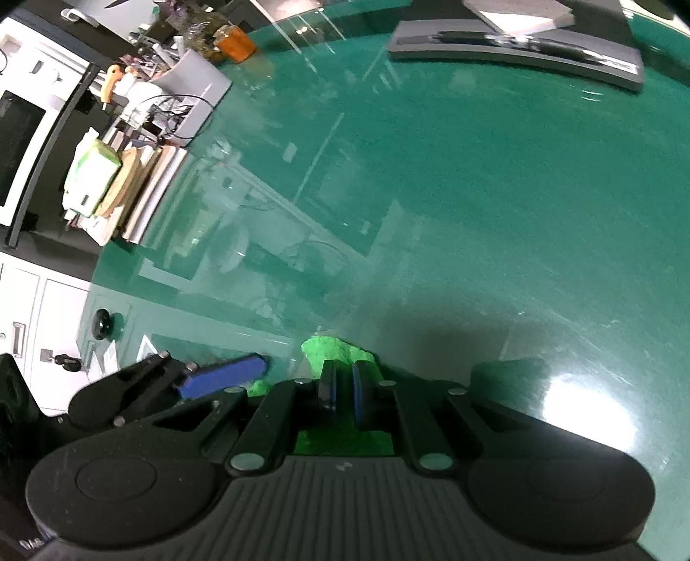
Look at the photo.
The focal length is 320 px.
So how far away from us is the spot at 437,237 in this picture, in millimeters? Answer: The depth is 184 mm.
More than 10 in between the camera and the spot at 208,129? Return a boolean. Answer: true
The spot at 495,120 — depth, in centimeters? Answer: Around 18.0 cm.
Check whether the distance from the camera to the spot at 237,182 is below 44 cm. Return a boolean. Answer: true
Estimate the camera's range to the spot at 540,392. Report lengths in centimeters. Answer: Somewhere near 13.5 cm.
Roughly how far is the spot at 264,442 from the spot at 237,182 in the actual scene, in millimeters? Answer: It comes to 290 mm.
